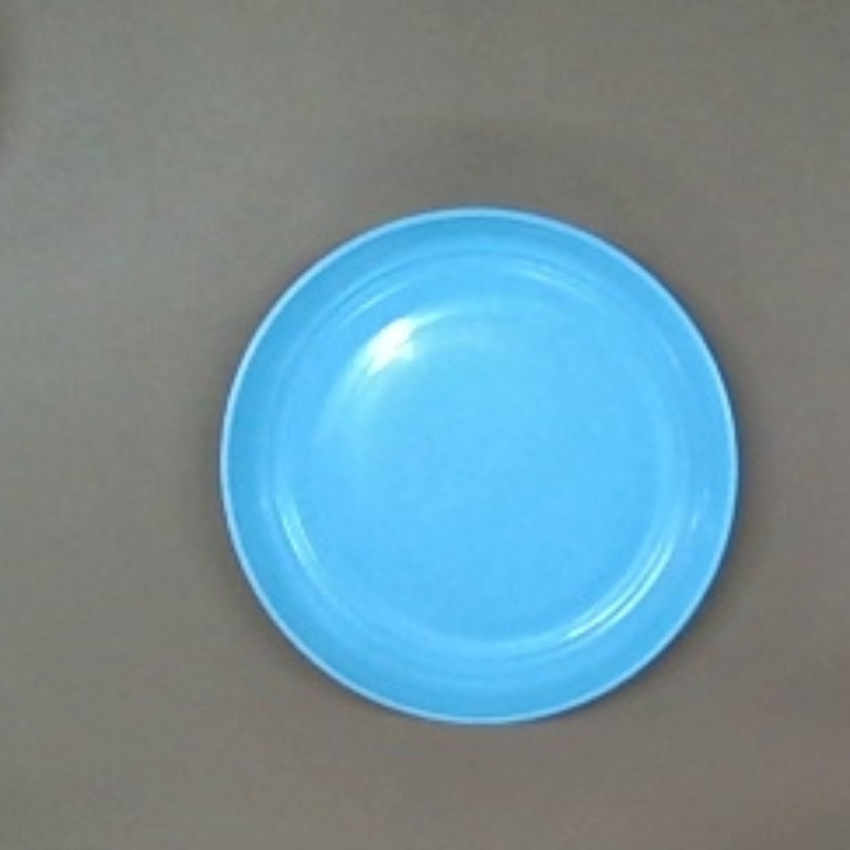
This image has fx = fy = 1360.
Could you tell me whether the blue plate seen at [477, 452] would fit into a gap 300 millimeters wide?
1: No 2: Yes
2
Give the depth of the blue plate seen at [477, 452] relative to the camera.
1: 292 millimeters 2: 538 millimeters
2
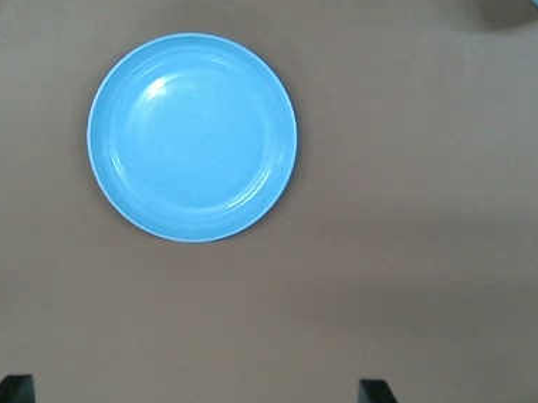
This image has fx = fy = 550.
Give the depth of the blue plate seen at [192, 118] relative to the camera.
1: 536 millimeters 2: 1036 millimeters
1
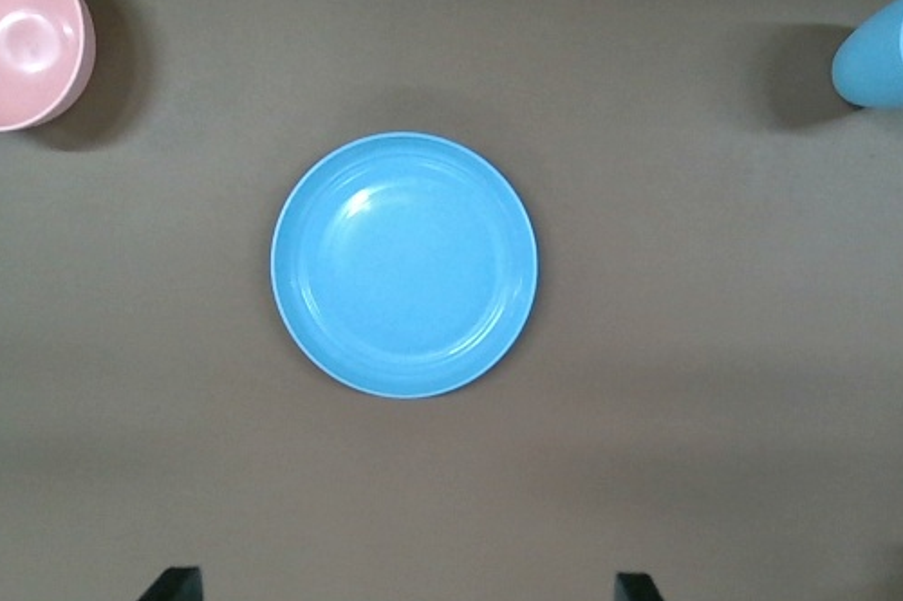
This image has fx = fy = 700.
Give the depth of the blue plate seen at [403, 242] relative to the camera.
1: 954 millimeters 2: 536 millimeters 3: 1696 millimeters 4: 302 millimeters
2
